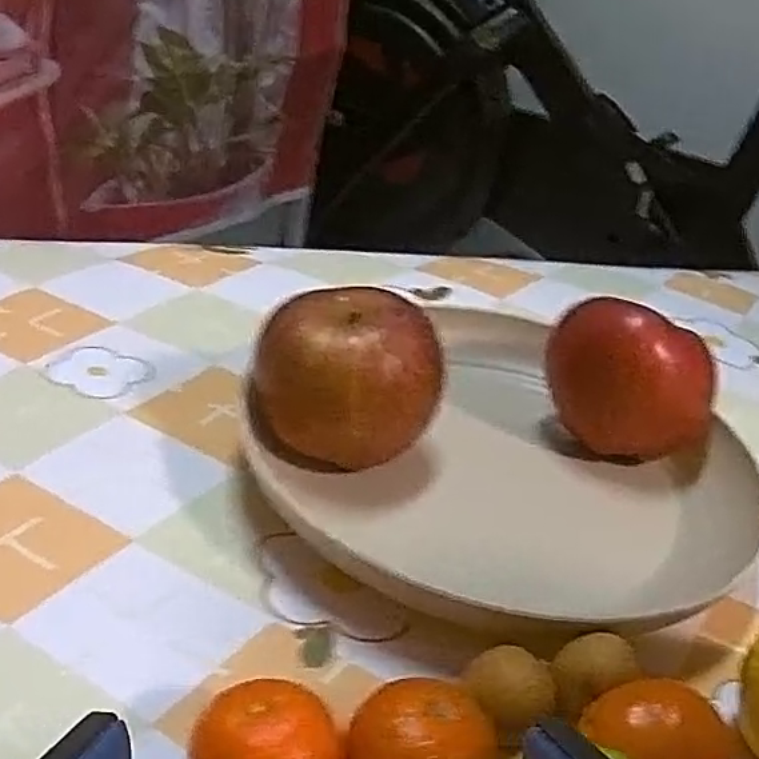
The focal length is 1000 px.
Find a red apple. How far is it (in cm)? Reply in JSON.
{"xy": [634, 378], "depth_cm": 35.6}
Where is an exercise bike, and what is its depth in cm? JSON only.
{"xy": [426, 150], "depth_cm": 139.7}
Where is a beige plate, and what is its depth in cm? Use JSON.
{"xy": [492, 528], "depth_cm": 33.9}
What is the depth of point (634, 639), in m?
0.308
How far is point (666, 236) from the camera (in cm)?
126.5
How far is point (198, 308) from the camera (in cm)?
45.6
